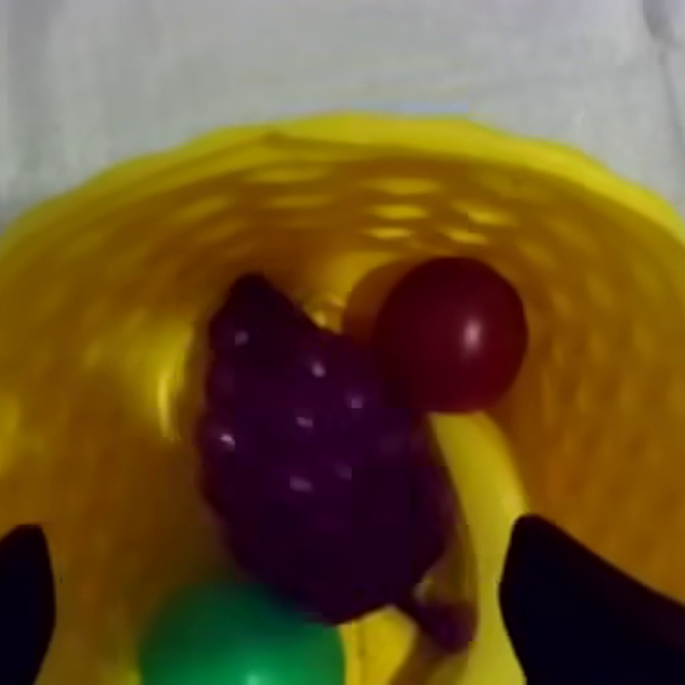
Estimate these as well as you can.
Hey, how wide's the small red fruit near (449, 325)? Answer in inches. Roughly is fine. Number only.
2
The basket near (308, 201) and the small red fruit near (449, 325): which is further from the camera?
small red fruit
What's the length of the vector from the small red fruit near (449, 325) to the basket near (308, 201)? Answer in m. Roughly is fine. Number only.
0.06
